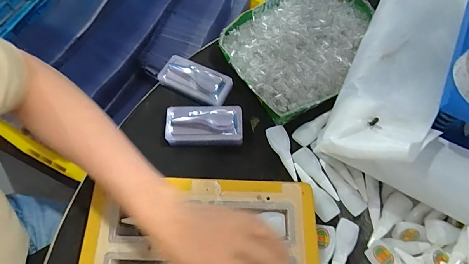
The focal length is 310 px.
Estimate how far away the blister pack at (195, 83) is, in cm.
48.3
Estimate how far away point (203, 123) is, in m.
0.434
